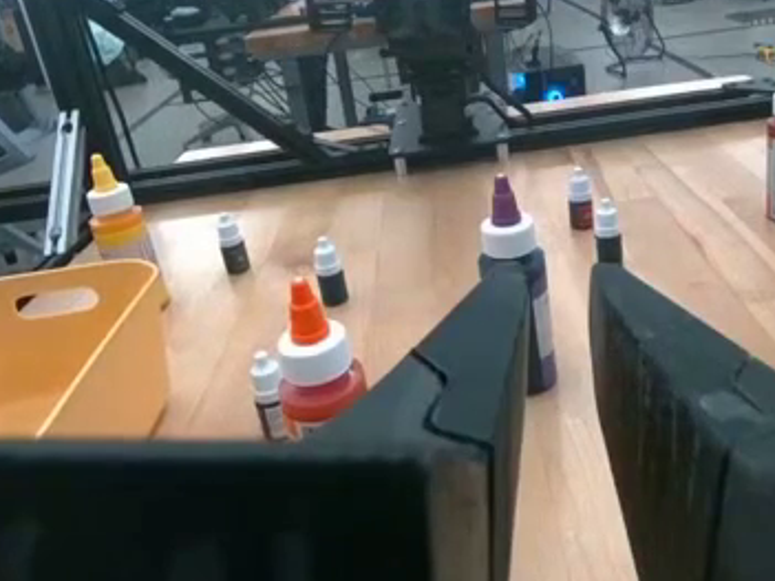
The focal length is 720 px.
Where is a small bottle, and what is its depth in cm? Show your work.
Pixel: (325, 378)
Edges: (281, 359), (352, 356)
Size in the image = sqrt((352 - 281)^2 + (359 - 356)^2) = 71 px
Real size: about 2.7 cm
Distance = focal length * real size / size in the image = 720 * 2.7 / 71 = 27.4 cm
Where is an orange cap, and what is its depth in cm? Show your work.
Pixel: (305, 310)
Edges: (309, 286), (309, 343)
Size in the image = 343 - 286 = 57 px
Real size: about 2.2 cm
Distance = focal length * real size / size in the image = 720 * 2.2 / 57 = 27.8 cm
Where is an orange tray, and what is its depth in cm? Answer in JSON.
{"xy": [36, 372], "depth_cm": 41.0}
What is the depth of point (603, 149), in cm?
74.8
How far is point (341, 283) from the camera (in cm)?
50.0
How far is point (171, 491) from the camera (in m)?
0.035
